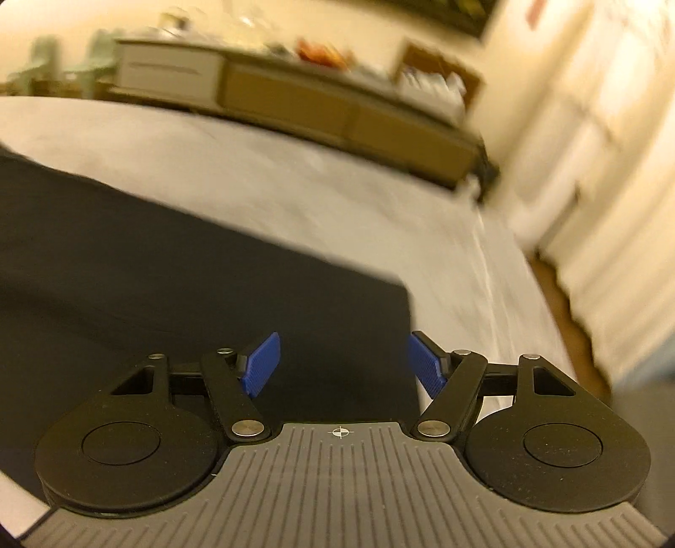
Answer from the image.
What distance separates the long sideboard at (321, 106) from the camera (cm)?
Its depth is about 115.2cm.
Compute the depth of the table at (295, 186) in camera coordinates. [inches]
About 15.8in.
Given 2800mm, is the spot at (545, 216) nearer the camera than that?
Yes.
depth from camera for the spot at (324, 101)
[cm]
Approximately 113.8cm.
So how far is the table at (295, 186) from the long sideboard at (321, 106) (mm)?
940mm or so.
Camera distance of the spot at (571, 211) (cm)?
Looks like 134.7cm.
